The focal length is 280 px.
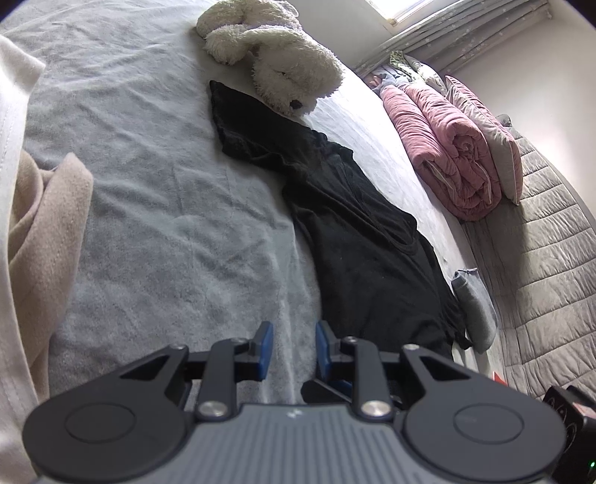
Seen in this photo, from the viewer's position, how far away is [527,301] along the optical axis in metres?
0.767

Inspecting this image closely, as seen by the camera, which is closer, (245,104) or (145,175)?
(145,175)

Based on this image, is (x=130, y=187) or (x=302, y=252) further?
(x=302, y=252)

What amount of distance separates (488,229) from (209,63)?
123.1cm

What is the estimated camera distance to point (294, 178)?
0.269 metres

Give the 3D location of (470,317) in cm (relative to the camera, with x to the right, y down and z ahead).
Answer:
(41.2, 12.8, 54.7)

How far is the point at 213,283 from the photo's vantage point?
0.558 feet

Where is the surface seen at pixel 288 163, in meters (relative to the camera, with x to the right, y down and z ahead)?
(-0.005, -0.100, 0.270)

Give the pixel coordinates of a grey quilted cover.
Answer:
(551,261)

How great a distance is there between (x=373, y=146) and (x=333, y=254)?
0.465 meters

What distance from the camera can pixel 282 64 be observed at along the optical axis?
0.299 m

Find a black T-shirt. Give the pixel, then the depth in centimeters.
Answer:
(373, 242), 35.4 centimeters

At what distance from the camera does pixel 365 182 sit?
43.0cm

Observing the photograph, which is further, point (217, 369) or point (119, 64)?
point (119, 64)

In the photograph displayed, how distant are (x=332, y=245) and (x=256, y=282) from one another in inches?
3.92

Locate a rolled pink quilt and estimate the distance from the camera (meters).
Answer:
(447,149), 0.852 meters

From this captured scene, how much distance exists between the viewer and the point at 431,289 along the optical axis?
0.443 metres

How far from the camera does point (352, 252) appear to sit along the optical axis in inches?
11.74

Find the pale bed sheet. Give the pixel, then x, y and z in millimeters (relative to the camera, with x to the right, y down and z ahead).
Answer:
(157, 209), at (-87, -34, 161)

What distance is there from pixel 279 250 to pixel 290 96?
244 mm

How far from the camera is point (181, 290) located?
0.498 feet
